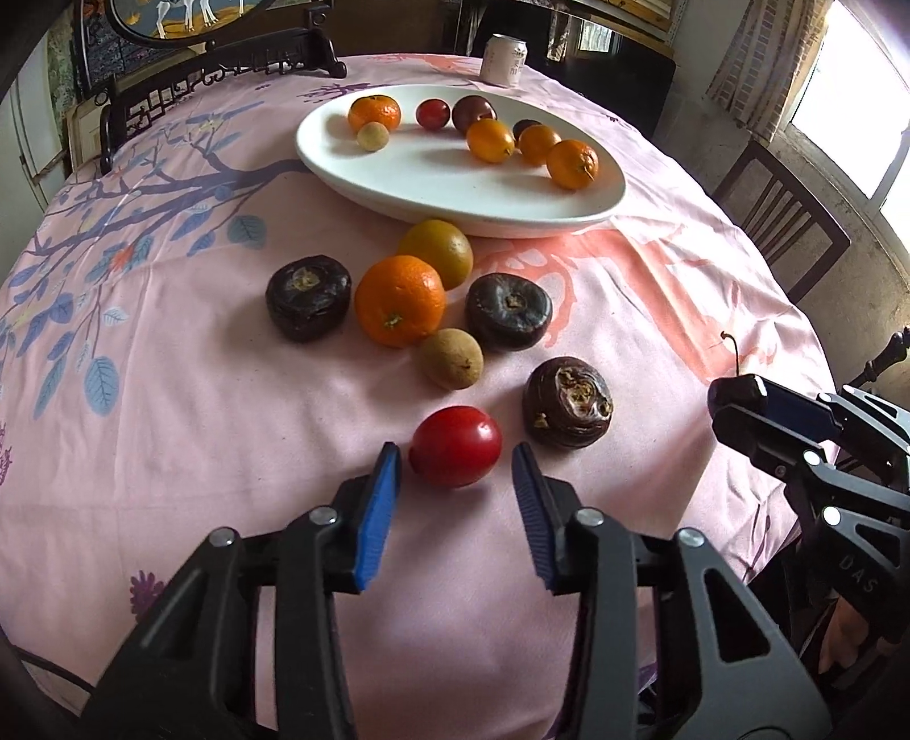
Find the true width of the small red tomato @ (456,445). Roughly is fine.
The real-world width of the small red tomato @ (456,445) is close to 28 mm.
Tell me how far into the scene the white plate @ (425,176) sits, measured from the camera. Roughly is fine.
The distance from the camera to the white plate @ (425,176) comes out to 222 mm.
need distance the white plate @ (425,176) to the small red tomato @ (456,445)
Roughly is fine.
The white plate @ (425,176) and the small red tomato @ (456,445) are 194 mm apart.
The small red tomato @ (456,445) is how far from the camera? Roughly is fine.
Seen from the camera, the small red tomato @ (456,445) lies at a depth of 111 mm.
